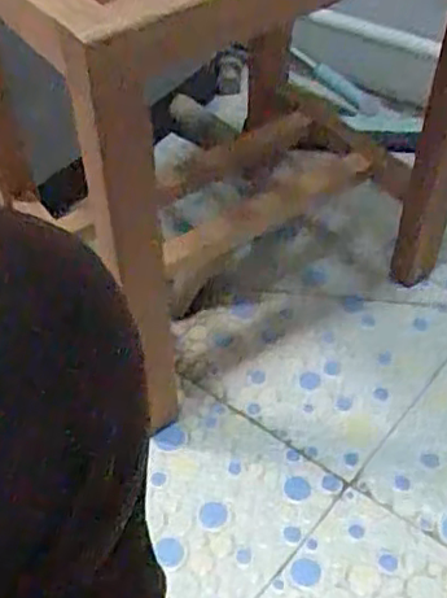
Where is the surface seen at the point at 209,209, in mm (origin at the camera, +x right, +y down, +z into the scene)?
(-18, -110, 947)

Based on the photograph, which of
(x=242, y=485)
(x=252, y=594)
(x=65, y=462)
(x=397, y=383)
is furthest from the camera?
(x=397, y=383)

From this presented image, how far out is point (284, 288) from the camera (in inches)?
36.84

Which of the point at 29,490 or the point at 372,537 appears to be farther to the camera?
the point at 372,537

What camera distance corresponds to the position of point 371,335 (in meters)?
0.881

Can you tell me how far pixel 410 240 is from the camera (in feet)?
3.059

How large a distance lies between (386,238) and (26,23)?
53.8cm

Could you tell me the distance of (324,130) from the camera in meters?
1.008

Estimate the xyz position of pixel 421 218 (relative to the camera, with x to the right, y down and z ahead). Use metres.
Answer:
(0.235, -0.095, 0.925)

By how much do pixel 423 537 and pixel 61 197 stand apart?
0.486 meters

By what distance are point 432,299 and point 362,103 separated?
36.1cm

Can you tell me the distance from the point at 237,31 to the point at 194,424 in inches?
15.31

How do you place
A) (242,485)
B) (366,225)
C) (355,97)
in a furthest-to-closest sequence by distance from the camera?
(355,97)
(366,225)
(242,485)

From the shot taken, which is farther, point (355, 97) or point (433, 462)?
point (355, 97)

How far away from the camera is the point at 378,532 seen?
28.39 inches

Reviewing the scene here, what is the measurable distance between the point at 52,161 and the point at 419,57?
2.124 ft

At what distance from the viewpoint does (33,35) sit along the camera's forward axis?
0.549 metres

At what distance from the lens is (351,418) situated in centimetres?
81.2

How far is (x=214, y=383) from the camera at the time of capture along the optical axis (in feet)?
2.757

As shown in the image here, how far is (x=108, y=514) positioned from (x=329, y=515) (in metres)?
0.374

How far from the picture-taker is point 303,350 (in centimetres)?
86.7

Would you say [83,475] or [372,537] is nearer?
[83,475]

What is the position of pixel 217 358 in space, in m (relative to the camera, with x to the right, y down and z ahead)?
(-0.008, 0.069, 0.864)
